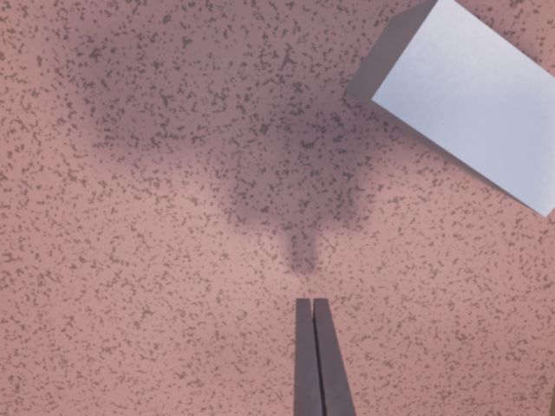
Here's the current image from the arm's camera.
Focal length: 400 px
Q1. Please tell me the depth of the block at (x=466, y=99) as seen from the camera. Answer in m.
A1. 0.104 m.

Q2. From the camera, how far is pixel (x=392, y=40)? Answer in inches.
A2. 4.6 in.

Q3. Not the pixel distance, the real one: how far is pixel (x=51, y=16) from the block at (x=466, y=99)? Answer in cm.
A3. 13.6 cm.

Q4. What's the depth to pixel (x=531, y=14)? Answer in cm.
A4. 13.7 cm.

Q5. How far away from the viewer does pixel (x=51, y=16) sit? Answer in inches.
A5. 5.4 in.

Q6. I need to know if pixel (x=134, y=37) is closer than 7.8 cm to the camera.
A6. Nope.

